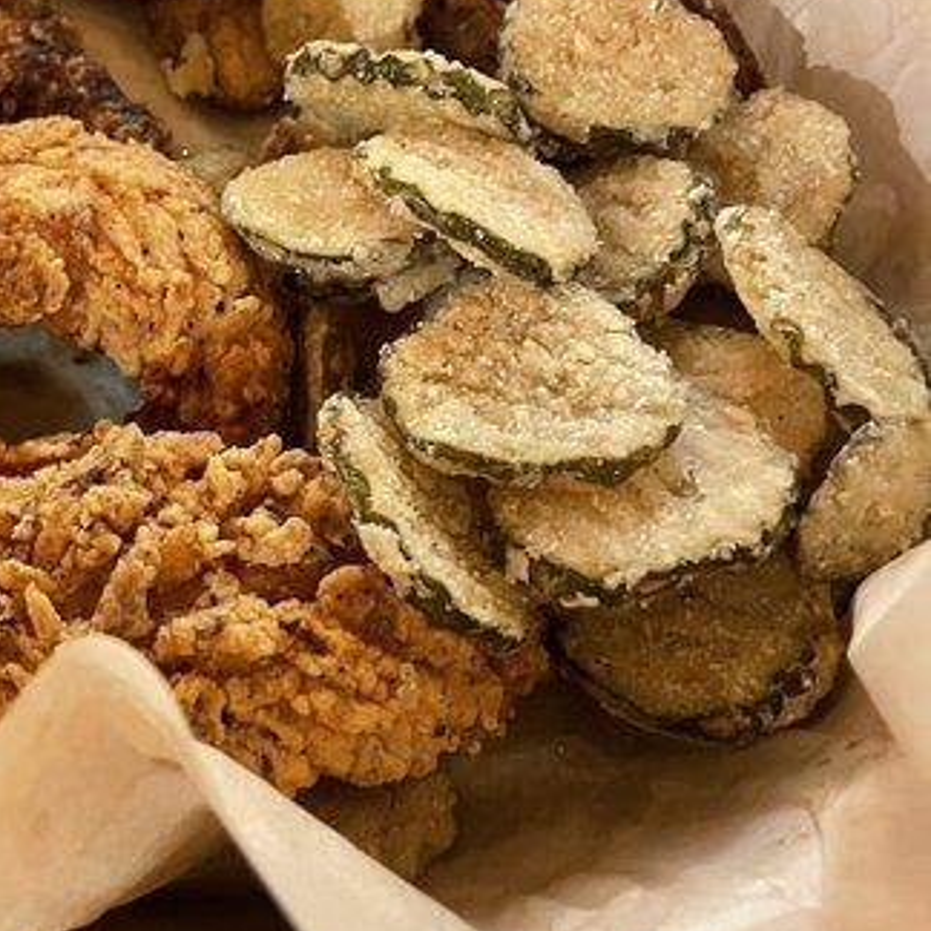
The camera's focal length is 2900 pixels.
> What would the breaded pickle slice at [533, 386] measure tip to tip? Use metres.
Around 0.041 m
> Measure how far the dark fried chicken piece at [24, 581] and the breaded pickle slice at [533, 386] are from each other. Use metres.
Around 0.074 m
